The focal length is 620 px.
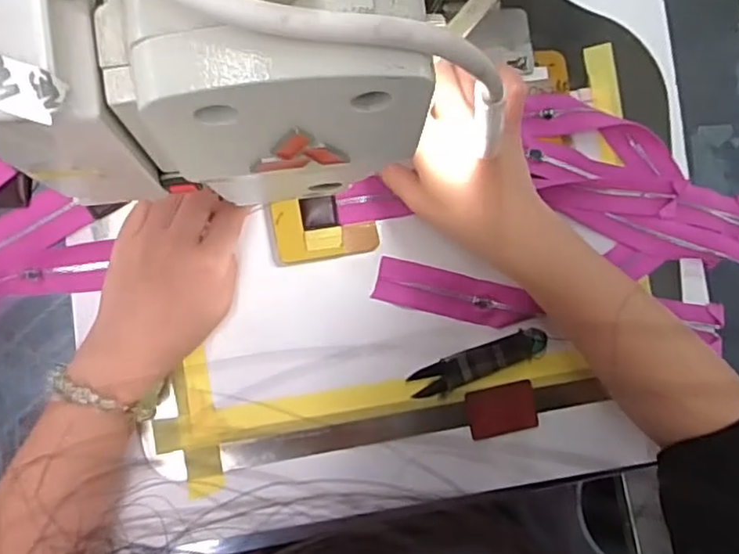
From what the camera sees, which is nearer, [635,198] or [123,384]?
[123,384]

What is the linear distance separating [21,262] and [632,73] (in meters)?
0.477

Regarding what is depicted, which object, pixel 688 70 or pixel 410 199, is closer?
pixel 410 199

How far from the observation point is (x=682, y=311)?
477 millimetres

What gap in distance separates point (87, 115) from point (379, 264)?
0.886 feet

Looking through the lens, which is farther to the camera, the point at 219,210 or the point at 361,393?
the point at 361,393

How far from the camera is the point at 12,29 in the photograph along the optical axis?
184mm

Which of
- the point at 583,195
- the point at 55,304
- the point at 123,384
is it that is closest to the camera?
the point at 123,384

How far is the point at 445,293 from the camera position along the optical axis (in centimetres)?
44.9

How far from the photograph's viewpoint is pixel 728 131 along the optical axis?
0.498 metres

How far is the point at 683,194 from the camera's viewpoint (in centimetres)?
46.5

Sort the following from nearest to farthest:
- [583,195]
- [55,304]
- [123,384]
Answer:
[123,384] < [55,304] < [583,195]

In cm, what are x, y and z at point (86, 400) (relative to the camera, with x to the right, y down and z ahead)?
(-16.2, 7.1, 35.8)

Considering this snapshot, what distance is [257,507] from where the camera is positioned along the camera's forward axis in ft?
1.392

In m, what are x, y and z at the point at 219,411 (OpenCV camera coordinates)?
(-0.102, 0.091, 0.423)

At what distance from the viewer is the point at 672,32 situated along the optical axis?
0.493 meters

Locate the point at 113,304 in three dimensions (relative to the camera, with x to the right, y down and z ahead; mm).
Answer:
(-154, 17, 375)

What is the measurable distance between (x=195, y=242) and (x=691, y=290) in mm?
374

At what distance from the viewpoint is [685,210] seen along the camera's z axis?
475 millimetres

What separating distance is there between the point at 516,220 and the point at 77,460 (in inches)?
11.98

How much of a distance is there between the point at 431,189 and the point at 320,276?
0.109 metres

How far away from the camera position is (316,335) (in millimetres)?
438
